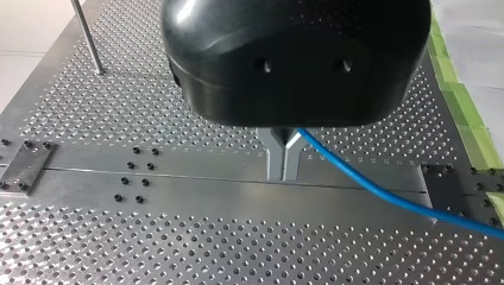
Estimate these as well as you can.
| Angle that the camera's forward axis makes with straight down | 42° |
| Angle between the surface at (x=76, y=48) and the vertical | 90° |
